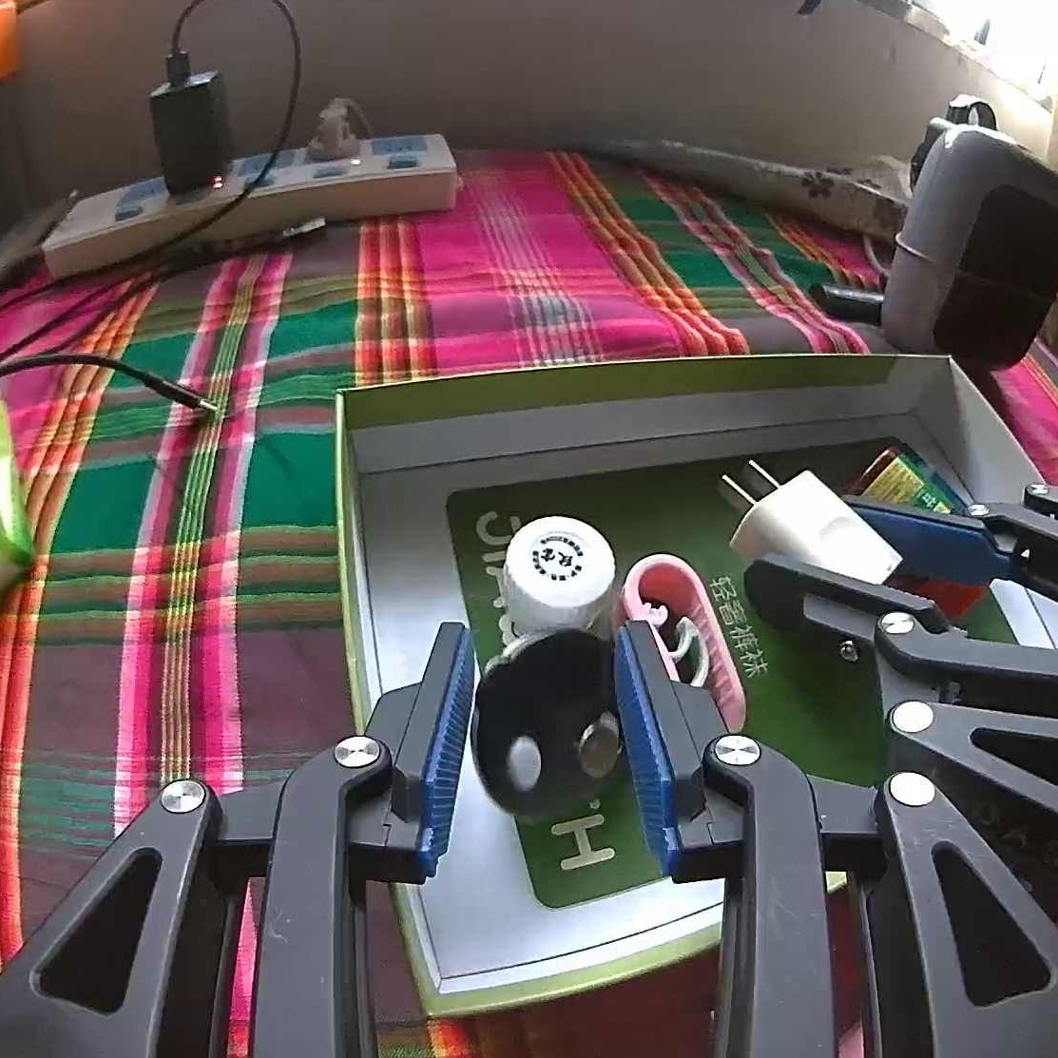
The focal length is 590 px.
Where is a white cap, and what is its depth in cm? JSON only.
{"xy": [559, 561], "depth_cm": 14.1}
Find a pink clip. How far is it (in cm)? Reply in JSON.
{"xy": [664, 582], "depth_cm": 14.4}
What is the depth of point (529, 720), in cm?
10.9
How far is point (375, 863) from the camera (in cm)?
6.5
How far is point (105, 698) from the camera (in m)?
0.120
